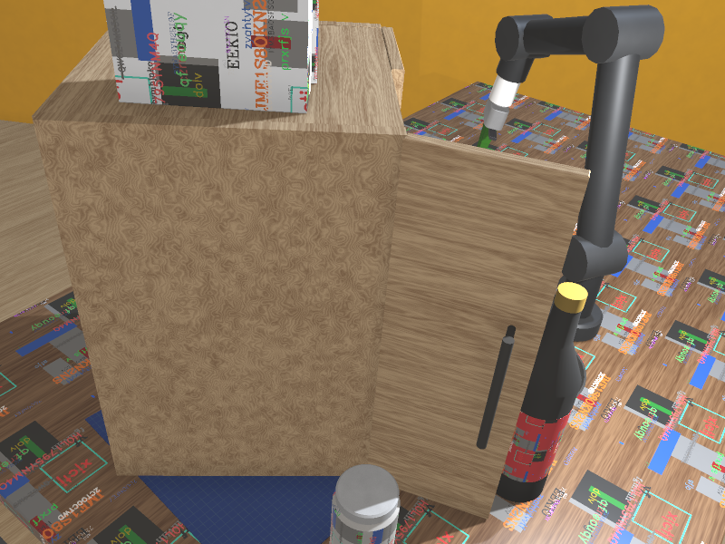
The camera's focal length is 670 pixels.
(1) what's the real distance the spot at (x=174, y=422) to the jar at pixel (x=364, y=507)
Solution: 24.9 centimeters.
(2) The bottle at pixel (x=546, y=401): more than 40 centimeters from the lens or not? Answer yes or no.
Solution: Yes.
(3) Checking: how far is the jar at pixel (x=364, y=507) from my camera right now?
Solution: 66.0 centimeters.
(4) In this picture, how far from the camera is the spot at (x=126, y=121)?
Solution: 55.4 centimeters.
